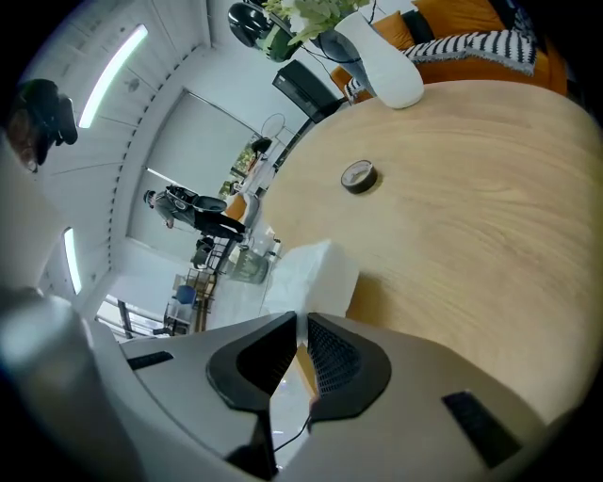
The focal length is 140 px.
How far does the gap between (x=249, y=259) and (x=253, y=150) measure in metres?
2.418

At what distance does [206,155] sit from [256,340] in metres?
3.371

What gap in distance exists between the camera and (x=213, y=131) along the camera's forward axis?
2.079m

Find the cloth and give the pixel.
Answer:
[307,278]

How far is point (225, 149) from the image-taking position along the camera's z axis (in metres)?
2.346

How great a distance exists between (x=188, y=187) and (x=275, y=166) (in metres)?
1.865

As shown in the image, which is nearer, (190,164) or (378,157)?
(378,157)

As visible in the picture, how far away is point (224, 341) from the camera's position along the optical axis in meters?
0.064

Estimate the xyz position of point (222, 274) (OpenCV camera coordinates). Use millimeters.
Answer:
(-1658, 674, 2731)

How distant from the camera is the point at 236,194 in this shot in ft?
8.216

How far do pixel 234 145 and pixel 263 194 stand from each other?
3.968 ft

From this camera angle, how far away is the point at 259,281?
1292 mm

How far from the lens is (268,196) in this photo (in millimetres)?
573

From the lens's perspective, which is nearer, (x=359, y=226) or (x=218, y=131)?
(x=359, y=226)

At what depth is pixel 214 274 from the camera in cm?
311.1

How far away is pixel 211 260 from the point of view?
2.800 meters

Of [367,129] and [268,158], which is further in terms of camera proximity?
[268,158]

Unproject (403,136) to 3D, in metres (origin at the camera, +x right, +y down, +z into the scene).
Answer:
(0.167, -0.174, 0.170)
